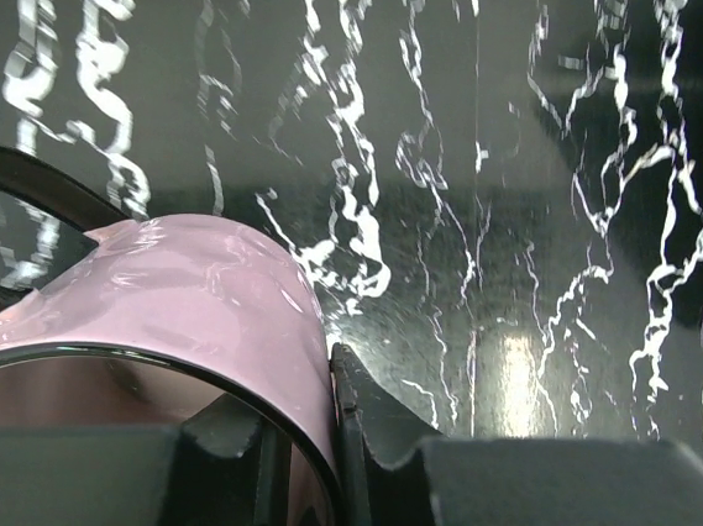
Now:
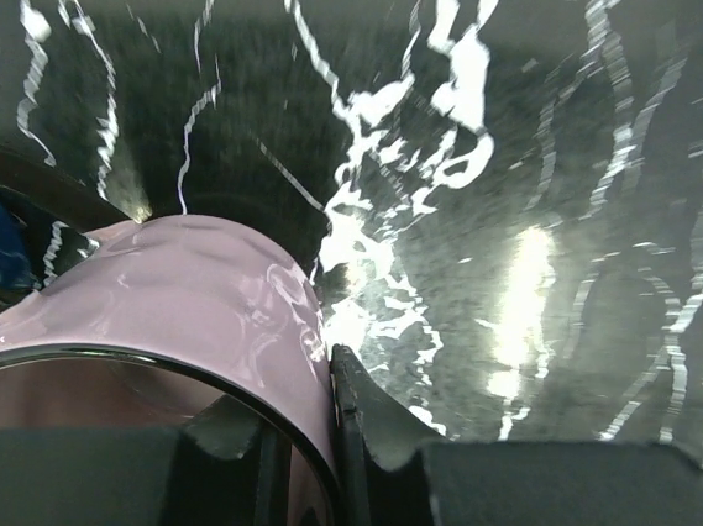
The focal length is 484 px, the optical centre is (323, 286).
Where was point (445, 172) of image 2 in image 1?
[364, 288]
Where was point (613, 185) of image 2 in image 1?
[469, 286]
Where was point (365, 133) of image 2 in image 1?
[313, 270]
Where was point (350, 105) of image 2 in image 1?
[301, 254]
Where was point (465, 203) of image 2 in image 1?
[380, 305]
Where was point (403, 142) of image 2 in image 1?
[336, 273]
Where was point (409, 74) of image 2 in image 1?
[333, 237]
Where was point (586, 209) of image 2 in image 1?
[456, 301]
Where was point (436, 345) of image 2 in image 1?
hidden
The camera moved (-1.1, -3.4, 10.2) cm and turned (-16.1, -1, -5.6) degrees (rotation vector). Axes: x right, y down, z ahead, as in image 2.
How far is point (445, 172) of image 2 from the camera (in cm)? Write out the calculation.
In image 1: (364, 288)
Lens distortion: small
Corrected for the turn = (364, 288) rotated by (16.1, 1, 5.6) degrees = (381, 153)
Shift in x = 381 − 445 = -64 px
Pixels from centre = 381 − 323 = 58 px
Depth = (focal length × move right − pixels from centre × move ahead) / shift = (484 × (-1.1) − 58 × 10.2) / (-64) = (-532.4 − 591.6) / (-64) = -1124 / (-64) = 17.6 cm
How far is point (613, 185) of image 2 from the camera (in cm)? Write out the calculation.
In image 1: (469, 286)
Lens distortion: small
Corrected for the turn = (469, 286) rotated by (16.1, 1, 5.6) degrees = (490, 162)
Shift in x = 490 − 613 = -123 px
Pixels from centre = 490 − 323 = 167 px
Depth = (focal length × move right − pixels from centre × move ahead) / shift = (484 × (-1.1) − 167 × 10.2) / (-123) = (-532.4 − 1703.4) / (-123) = -2235.8 / (-123) = 18.2 cm
